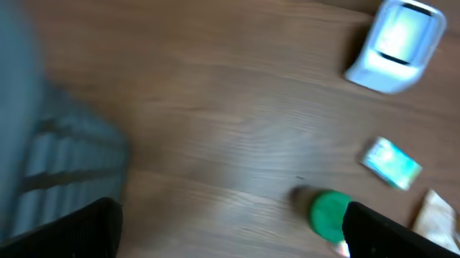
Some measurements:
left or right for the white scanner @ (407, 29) right
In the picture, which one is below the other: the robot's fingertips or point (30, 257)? point (30, 257)
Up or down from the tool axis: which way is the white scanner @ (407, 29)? up
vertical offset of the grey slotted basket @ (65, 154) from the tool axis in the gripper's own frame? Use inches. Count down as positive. 1.0
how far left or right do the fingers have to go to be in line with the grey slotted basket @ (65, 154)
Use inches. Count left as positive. 5.2
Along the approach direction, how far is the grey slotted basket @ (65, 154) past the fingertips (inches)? 3.4
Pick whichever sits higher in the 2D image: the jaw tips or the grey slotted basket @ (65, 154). the grey slotted basket @ (65, 154)
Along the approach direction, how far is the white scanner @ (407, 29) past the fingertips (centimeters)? 31.9
